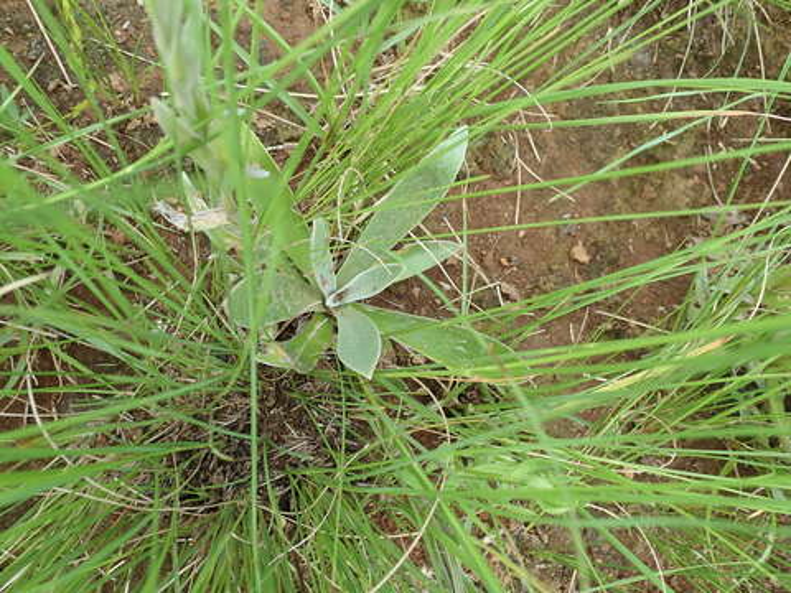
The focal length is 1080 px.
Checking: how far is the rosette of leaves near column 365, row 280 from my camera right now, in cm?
Maybe 52.4cm.
